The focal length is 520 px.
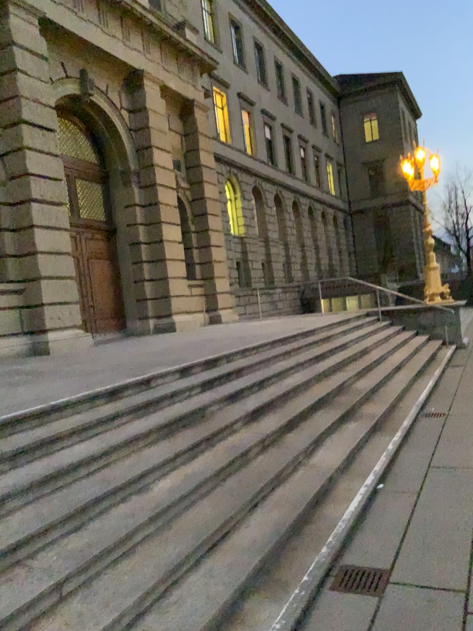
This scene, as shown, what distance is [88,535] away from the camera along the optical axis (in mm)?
2949

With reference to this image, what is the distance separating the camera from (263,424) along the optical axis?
4.83m

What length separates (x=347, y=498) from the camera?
4227 mm

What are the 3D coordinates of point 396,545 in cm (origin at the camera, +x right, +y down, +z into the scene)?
(108, 158, 352)

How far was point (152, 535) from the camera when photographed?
312cm

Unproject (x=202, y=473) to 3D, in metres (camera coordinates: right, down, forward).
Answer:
(-0.24, 1.19, 3.79)

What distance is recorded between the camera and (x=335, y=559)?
340 centimetres

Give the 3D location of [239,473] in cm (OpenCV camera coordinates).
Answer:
(3, 127, 403)

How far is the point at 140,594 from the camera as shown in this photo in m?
2.56

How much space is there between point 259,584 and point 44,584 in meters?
1.17

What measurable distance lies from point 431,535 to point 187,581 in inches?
72.0

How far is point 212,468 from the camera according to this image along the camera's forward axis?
3887 millimetres

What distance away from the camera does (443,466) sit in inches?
191

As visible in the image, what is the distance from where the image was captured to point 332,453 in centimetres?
477
